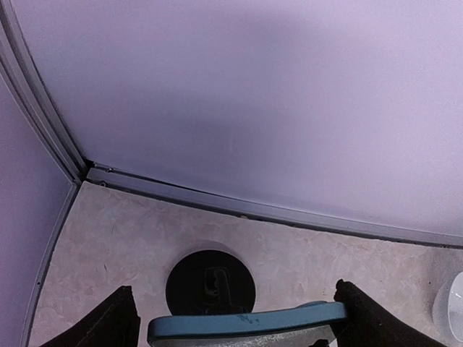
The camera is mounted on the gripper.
- How far is the black round-based stand near column 198, row 276 beyond where the jaws currently end, along the gripper axis?
- 149 millimetres.
- Right or left: which way to slide the gripper toward the black round-based stand near column 198, row 276?
- Left.
